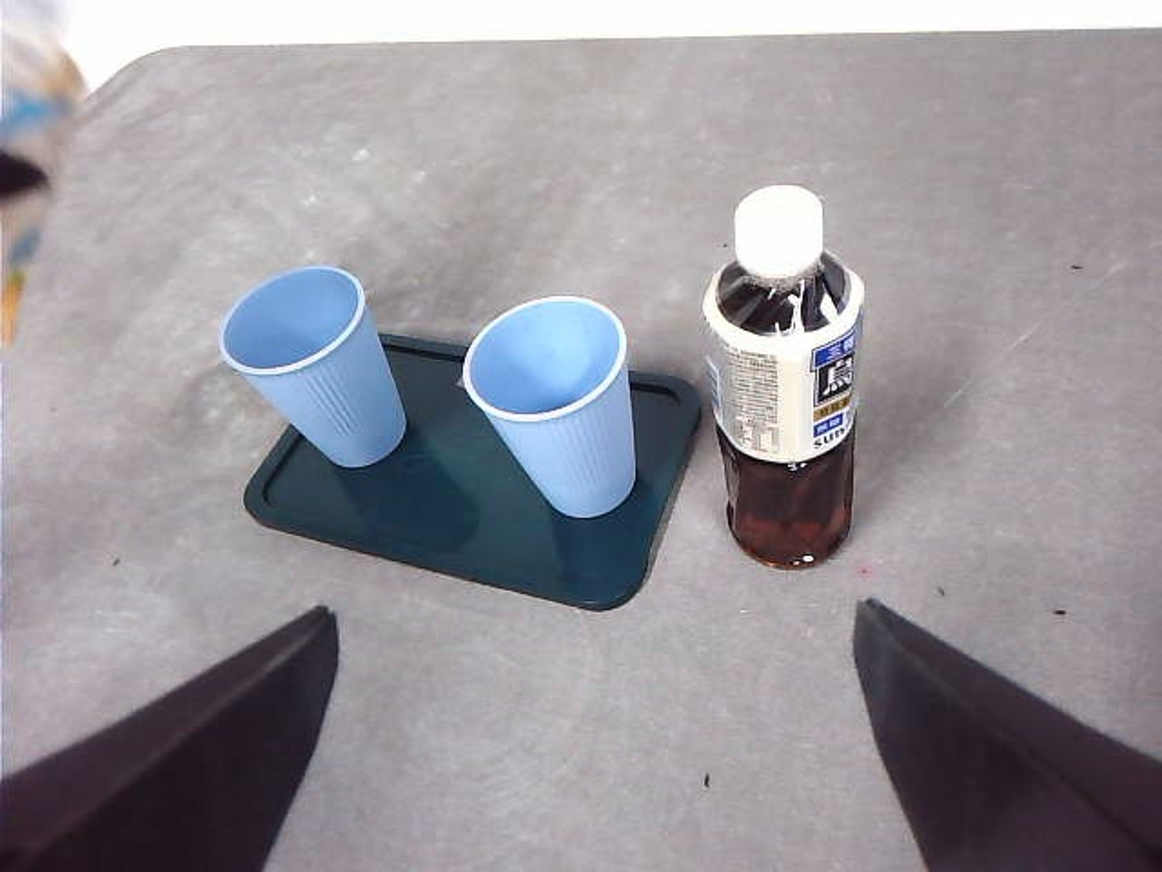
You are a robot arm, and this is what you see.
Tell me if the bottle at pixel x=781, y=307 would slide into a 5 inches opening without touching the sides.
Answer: yes
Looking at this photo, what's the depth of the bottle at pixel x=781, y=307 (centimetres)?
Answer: 29.8 centimetres
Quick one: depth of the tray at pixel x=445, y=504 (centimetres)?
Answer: 49.3 centimetres
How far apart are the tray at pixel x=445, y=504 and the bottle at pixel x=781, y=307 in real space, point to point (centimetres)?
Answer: 26.6 centimetres
